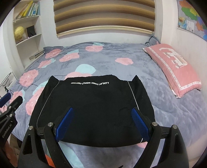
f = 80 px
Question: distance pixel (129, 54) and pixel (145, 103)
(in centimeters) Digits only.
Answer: 65.1

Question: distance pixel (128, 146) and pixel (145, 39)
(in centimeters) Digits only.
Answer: 124.9

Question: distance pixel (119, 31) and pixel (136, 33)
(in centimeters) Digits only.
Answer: 23.8

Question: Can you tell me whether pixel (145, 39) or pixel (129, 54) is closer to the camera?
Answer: pixel (129, 54)

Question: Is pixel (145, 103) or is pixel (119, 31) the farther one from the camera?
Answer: pixel (119, 31)

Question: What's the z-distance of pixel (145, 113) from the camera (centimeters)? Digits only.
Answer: 24.5

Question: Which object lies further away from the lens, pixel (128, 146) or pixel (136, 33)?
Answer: pixel (136, 33)

